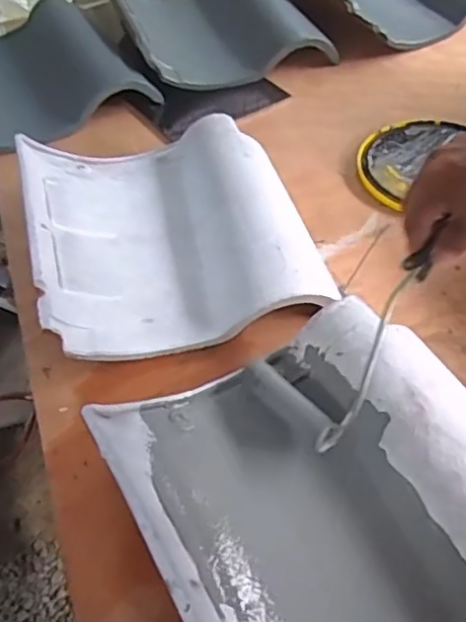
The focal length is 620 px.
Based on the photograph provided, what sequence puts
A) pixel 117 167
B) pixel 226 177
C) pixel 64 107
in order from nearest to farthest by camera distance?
pixel 226 177 < pixel 117 167 < pixel 64 107

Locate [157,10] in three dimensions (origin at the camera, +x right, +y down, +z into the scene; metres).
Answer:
(-0.129, -0.513, 1.052)

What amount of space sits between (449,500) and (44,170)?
0.568 metres

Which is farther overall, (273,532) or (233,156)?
(233,156)

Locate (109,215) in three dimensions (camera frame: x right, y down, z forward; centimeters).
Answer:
(-14.6, -11.3, 72.5)

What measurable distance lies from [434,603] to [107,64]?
80.6 cm

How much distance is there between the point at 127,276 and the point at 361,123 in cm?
42.8

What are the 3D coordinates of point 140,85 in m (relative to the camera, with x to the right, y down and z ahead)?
(-0.135, -0.328, 0.895)

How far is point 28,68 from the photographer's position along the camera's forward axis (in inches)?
38.13

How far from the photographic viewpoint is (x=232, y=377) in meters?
0.581

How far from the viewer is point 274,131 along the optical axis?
0.875 m

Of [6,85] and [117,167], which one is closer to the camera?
[117,167]

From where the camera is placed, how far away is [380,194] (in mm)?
784

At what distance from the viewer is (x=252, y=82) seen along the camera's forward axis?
0.955 m

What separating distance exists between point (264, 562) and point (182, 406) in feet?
0.494

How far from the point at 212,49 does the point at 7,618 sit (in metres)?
1.126

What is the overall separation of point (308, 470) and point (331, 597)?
0.103 m

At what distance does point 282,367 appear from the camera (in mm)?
581

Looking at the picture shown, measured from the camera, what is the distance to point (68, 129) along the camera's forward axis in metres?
0.875

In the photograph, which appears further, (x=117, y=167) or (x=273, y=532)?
(x=117, y=167)

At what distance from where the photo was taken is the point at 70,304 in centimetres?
61.6

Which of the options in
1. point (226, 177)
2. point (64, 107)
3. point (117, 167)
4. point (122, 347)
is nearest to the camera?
point (122, 347)

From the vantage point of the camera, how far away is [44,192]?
712 mm
